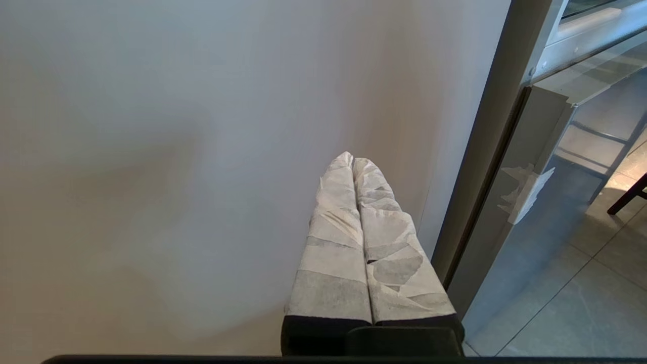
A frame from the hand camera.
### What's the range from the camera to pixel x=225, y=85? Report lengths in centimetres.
20.8

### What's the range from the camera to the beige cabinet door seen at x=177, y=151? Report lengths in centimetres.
21.3

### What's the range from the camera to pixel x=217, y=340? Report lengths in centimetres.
36.0

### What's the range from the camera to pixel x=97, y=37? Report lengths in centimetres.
15.7

